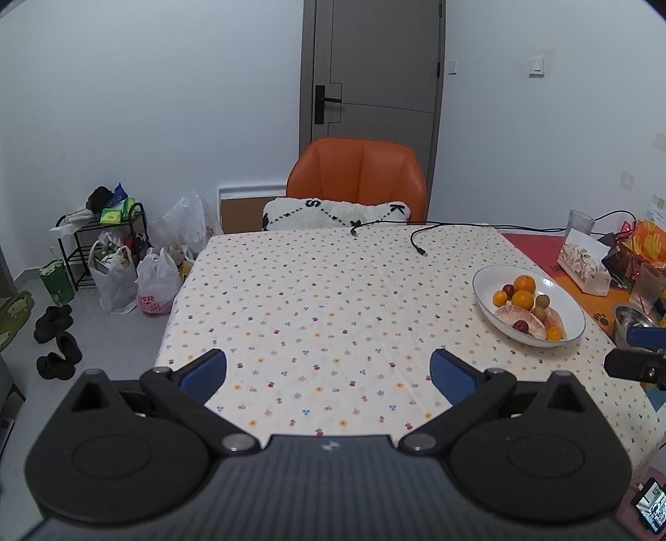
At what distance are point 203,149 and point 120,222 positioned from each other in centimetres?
64.4

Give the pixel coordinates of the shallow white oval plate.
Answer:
(486, 308)

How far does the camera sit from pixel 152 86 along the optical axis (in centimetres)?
130.2

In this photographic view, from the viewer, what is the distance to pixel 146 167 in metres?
1.54

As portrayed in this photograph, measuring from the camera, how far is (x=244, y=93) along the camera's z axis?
57.56 inches

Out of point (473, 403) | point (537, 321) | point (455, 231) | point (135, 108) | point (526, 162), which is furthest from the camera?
point (135, 108)

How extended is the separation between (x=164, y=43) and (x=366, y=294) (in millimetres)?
1823

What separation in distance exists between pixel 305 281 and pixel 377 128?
1.53m

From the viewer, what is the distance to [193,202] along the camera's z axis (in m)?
1.52

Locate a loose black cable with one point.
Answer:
(420, 250)

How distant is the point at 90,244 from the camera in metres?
1.61

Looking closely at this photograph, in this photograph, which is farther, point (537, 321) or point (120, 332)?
point (120, 332)

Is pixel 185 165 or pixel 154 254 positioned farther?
pixel 185 165

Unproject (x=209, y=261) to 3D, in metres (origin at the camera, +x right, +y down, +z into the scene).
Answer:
(-0.222, -0.031, 0.540)

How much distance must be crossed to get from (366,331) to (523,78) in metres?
1.35

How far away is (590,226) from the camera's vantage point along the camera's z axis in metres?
0.54

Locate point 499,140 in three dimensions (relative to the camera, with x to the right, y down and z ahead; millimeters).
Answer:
(809, -660, 1209)

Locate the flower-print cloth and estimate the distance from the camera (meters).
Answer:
[316,300], 0.454 meters

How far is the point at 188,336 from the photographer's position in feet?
1.21

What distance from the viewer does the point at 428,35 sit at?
4.589 feet
